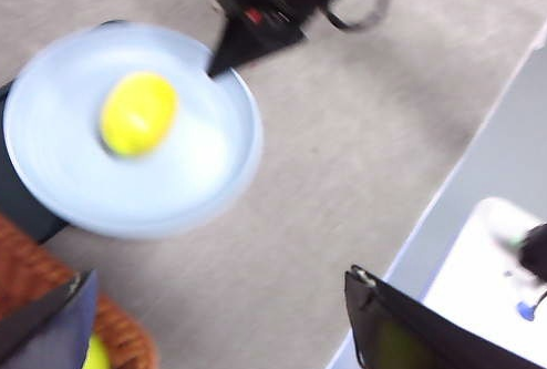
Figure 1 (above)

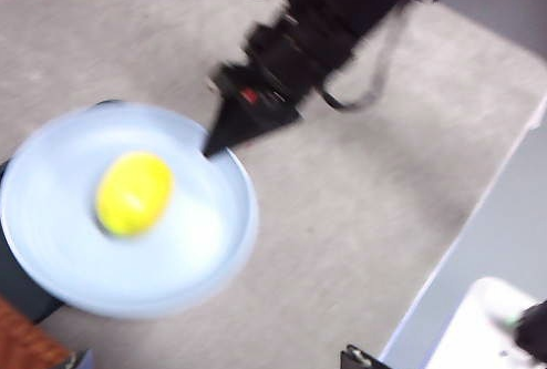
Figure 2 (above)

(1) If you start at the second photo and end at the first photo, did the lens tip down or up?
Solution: down
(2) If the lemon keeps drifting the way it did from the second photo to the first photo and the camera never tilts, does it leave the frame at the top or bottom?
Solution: top
